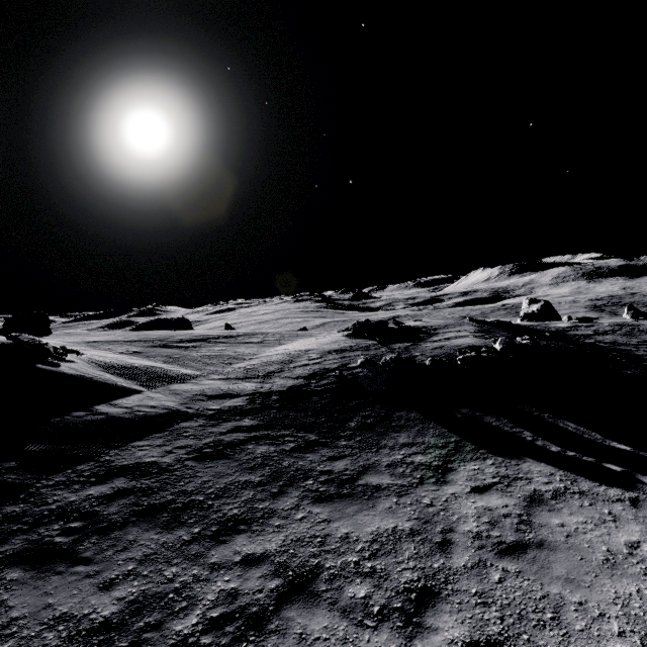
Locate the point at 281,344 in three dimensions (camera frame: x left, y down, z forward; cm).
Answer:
(345, 170, 2659)

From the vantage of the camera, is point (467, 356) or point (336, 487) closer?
point (336, 487)

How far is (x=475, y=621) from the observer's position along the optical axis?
5180 mm

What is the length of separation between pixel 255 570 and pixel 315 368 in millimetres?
12384

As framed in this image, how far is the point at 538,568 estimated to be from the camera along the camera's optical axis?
6020 millimetres

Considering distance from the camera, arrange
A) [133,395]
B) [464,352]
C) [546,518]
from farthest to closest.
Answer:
[464,352] > [133,395] > [546,518]

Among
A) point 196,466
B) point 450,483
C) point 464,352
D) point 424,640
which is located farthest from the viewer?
point 464,352

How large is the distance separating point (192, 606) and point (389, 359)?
1262cm

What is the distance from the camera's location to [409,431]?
11555 mm

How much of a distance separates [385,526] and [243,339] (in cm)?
2409

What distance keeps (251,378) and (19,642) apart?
13.4 metres

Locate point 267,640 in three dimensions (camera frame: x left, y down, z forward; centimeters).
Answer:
(87, 492, 502)

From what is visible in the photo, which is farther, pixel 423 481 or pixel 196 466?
pixel 196 466

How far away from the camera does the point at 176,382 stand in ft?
56.4

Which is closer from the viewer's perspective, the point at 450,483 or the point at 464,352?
the point at 450,483

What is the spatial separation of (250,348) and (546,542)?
2155 centimetres

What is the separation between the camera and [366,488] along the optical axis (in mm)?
8648

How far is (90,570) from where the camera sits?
6.15 metres

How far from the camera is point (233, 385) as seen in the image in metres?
16.9

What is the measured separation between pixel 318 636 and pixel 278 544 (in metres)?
2.04

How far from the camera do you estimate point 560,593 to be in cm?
551

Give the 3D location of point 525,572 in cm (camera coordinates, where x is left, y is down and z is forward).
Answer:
(-371, 459, 596)

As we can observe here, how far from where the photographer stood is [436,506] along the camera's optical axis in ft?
25.8
